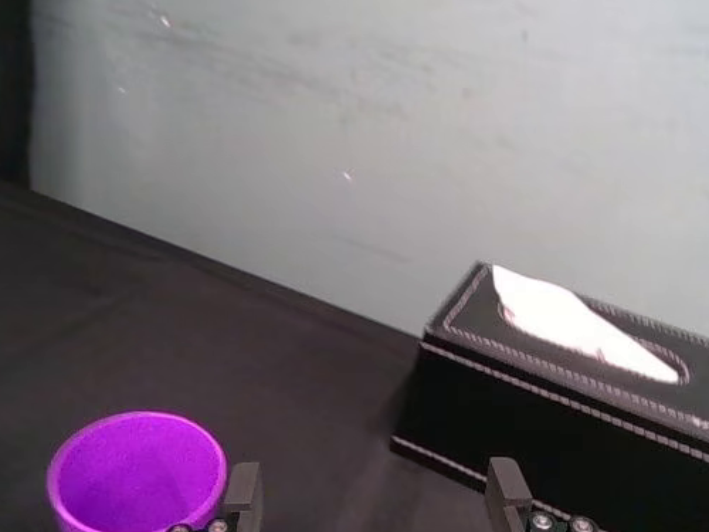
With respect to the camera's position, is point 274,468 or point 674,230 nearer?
point 274,468

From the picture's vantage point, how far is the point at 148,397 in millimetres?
362

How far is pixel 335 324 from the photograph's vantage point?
489 mm

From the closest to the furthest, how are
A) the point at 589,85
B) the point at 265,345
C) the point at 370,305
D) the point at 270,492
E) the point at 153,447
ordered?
the point at 153,447 → the point at 270,492 → the point at 265,345 → the point at 589,85 → the point at 370,305

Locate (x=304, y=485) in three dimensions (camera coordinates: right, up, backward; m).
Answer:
(-0.030, -0.129, -0.320)

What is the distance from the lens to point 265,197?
2.714ft

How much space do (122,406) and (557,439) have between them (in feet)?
0.872

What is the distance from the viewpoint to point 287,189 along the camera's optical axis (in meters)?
0.807

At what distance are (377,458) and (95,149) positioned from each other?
2.642 ft

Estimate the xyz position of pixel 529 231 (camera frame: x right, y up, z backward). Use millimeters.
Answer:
(211, 40, -686)

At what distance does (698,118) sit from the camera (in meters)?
0.583

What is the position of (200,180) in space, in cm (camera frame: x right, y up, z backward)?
(-23.9, 13.1, -86.7)

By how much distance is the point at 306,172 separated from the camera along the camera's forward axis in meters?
0.786

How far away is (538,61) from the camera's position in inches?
24.63

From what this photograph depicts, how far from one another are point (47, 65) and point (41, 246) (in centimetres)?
55.1

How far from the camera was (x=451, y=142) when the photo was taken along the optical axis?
69.0cm

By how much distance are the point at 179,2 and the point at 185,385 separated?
2.027ft

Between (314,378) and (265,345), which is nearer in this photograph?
(314,378)

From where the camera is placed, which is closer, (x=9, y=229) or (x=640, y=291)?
(x=9, y=229)

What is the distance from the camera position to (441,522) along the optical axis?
12.33 inches

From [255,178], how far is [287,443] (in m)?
0.542

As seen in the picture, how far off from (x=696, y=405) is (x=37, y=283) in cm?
48.4

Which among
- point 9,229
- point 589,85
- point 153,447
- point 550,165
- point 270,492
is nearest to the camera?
point 153,447
